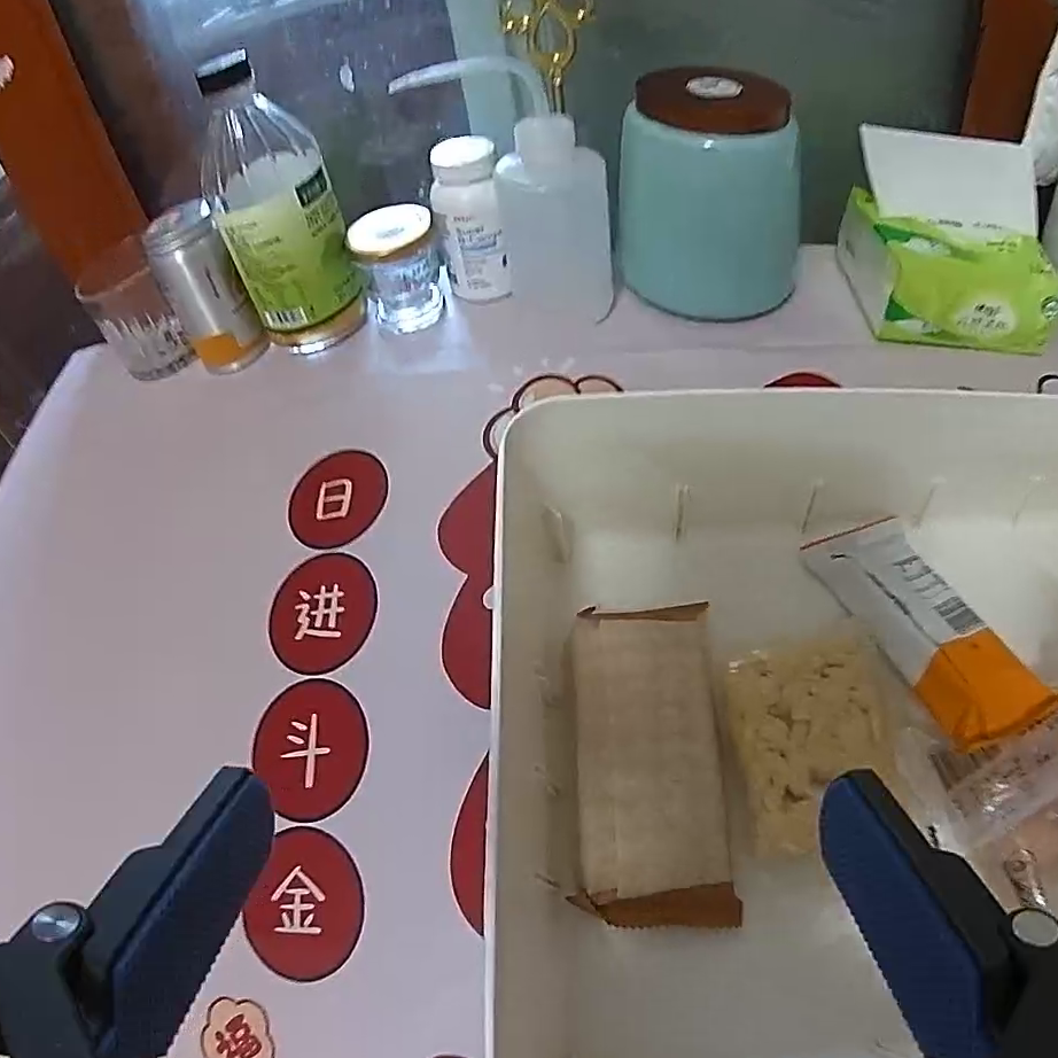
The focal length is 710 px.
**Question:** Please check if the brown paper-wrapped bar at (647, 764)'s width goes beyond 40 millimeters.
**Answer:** yes

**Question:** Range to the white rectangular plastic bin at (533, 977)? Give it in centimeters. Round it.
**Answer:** 18 centimeters

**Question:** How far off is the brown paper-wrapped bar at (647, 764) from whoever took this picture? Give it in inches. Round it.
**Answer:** 10 inches

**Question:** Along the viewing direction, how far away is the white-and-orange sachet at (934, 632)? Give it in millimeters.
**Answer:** 239 millimeters

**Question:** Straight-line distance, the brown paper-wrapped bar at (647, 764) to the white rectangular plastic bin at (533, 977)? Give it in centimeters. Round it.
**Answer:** 10 centimeters

